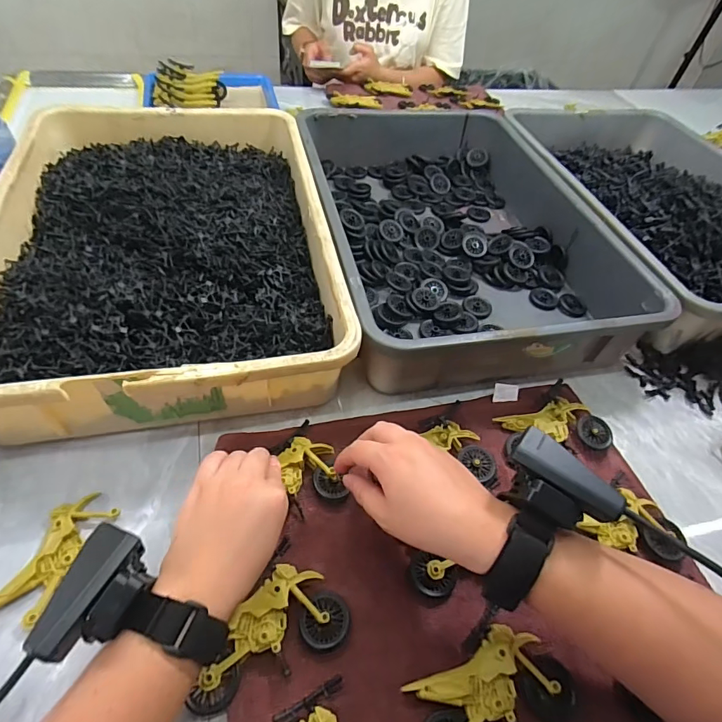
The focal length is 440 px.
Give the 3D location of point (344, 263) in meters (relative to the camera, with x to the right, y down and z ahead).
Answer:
(-0.017, -0.104, 0.470)

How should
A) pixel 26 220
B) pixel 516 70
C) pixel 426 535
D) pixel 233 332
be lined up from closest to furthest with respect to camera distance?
pixel 426 535, pixel 233 332, pixel 26 220, pixel 516 70

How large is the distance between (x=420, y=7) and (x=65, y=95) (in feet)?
2.56

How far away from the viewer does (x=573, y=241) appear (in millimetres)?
615

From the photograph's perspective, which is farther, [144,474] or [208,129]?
[208,129]

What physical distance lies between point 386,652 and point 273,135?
2.334ft

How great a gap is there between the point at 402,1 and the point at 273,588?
1.20 m

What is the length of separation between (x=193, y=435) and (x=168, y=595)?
185 millimetres

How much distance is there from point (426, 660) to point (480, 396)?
26.3cm

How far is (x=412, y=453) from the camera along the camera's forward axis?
30.9cm

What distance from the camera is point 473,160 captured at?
2.589 feet

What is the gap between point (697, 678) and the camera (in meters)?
0.24

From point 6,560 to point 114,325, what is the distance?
214 mm

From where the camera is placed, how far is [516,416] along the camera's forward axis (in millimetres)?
469

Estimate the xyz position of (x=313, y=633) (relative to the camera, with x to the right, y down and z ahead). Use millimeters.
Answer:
(-35, 199, 323)

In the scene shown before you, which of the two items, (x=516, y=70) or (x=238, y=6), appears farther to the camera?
(x=238, y=6)

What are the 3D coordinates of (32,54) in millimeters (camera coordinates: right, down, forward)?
(-1394, -1300, 1873)

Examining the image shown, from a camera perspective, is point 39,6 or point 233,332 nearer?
point 233,332

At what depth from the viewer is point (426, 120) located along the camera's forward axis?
77.0cm

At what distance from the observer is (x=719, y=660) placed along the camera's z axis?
239 mm

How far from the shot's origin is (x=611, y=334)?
1.551 feet

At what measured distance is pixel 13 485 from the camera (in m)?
0.38

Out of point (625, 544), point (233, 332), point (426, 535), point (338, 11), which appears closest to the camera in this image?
point (426, 535)
